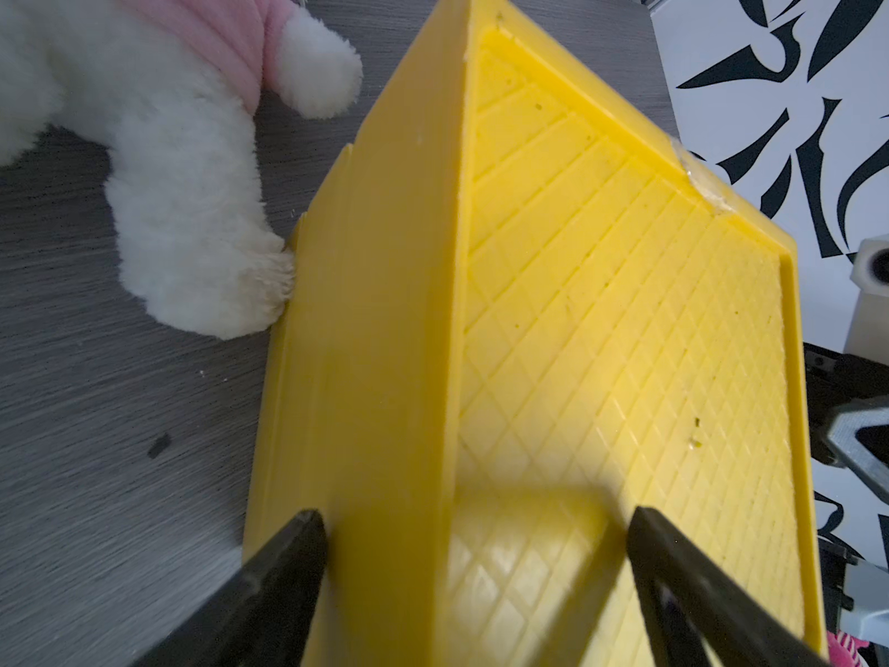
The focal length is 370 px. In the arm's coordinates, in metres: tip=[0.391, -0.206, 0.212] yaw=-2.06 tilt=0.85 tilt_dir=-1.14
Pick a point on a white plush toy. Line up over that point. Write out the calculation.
White plush toy: at (146, 75)
Spot straight below the gripper: (470, 531)
Gap right in the image ≈ -0.095 m
Gap up in the image ≈ 0.163 m
Image right, in the arm's axes = (cos(yaw), sin(yaw)) = (cos(-2.06), sin(-2.06)) = (-0.470, -0.883)
Image up, in the arm's axes = (-sin(yaw), cos(yaw)) = (0.883, -0.470)
Move = gap right * image right + gap up * image up = -0.095 * (-0.470, -0.883) + 0.163 * (0.883, -0.470) = (0.189, 0.007) m
Goal = tip + move = (0.391, -0.206) + (0.189, 0.007) = (0.580, -0.199) m
Length of the move = sqrt(0.189^2 + 0.007^2) = 0.189 m
Lined up to begin with (within 0.02 m)? 0.189 >= 0.02, so no
